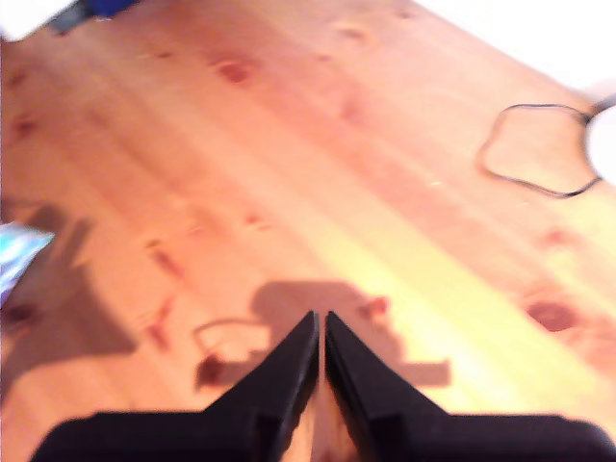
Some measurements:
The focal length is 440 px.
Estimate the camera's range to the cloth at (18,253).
0.401 meters.
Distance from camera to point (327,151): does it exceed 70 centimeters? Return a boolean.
False
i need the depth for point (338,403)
0.101 meters.
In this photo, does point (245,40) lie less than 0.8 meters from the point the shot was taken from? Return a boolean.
True
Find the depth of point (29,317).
0.399 meters.
